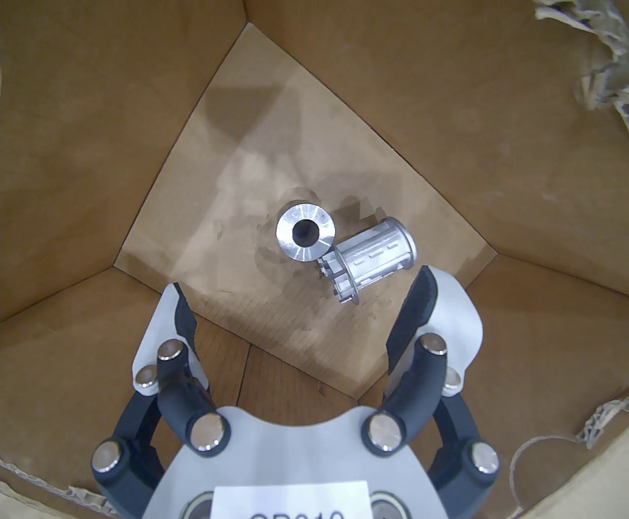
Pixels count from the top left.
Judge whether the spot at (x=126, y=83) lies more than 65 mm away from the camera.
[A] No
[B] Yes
B
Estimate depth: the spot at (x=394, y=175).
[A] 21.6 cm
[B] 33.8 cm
A
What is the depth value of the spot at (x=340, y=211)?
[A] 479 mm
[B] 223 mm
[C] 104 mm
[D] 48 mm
B
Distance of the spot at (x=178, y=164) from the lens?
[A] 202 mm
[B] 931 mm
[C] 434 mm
A
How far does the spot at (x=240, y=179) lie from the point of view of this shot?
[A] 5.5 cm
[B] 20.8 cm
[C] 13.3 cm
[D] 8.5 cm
B
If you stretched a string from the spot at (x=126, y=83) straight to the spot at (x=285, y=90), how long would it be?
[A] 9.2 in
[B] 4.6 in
B
